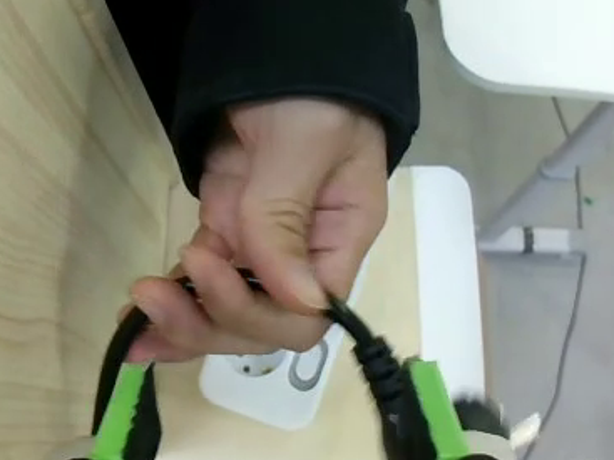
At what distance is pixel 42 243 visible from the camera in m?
0.192

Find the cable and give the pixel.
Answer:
[362, 342]

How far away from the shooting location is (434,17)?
151.8 cm

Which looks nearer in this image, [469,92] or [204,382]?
[204,382]

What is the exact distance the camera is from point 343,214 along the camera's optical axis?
0.206m

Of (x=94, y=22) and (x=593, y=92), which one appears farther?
(x=593, y=92)

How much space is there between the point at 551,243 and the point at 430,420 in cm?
132.7

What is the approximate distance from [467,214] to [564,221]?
43.08 inches

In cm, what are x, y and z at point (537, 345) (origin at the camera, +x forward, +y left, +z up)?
(128.3, -52.3, -25.9)

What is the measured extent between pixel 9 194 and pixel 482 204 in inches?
51.82

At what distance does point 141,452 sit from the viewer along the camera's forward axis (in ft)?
0.379

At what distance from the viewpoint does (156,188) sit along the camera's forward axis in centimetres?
35.8

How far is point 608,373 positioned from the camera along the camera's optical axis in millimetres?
1264

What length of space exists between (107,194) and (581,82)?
0.430 m

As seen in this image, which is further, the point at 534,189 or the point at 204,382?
the point at 534,189

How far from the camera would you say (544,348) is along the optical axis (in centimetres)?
128.1

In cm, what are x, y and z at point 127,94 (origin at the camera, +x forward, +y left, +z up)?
(28.6, 8.8, 6.7)

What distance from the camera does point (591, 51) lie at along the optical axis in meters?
0.511
